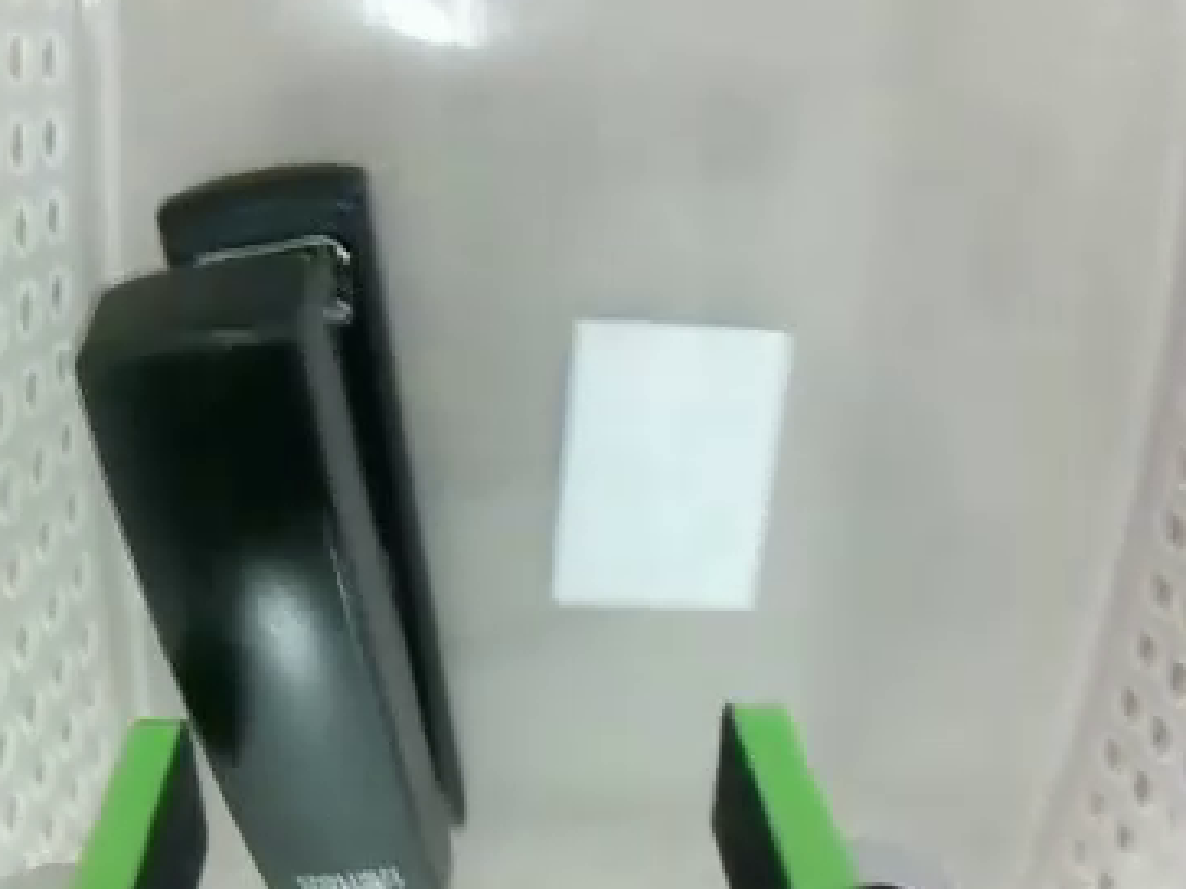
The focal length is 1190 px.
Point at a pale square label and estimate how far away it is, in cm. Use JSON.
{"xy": [671, 462], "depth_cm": 19.5}
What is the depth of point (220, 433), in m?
0.133
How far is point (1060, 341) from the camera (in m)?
0.187
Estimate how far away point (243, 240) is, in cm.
17.5
